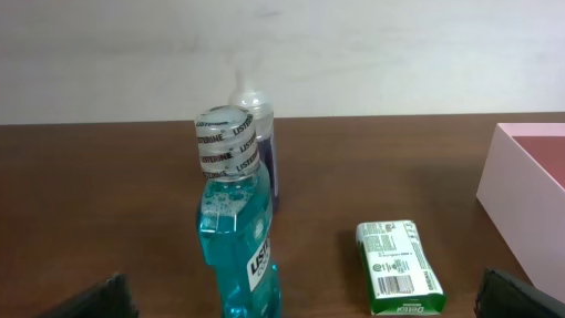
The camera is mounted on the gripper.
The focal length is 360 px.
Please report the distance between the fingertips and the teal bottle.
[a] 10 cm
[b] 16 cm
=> [a] 10 cm
